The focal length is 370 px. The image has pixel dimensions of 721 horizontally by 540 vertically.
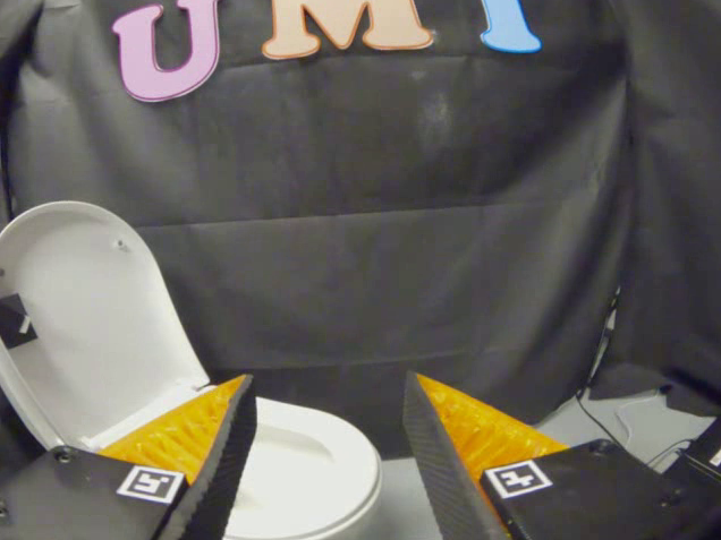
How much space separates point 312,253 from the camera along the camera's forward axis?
74.4cm

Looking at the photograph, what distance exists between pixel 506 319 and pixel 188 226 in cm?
73.2

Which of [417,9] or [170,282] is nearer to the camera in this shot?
[417,9]

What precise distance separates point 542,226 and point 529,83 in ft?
1.18

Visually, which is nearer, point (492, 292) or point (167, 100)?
point (167, 100)

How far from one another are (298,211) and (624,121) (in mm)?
814

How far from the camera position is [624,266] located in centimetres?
78.4

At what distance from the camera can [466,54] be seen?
60.2 centimetres

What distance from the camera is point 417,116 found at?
65.3 cm

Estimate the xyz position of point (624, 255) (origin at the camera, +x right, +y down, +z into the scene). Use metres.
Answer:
(0.668, -0.025, 0.766)

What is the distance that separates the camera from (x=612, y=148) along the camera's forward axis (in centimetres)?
68.0

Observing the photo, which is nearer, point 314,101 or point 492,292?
point 314,101

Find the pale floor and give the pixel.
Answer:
[417, 497]

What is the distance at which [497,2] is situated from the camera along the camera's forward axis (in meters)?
0.54

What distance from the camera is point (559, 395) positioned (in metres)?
0.87

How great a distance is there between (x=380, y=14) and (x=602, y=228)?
2.370 feet

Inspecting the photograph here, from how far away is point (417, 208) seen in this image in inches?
28.68

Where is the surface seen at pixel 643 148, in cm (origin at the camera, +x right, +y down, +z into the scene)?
(70.6, -31.5, 66.5)

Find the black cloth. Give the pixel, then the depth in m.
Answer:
[395,193], 0.713 m
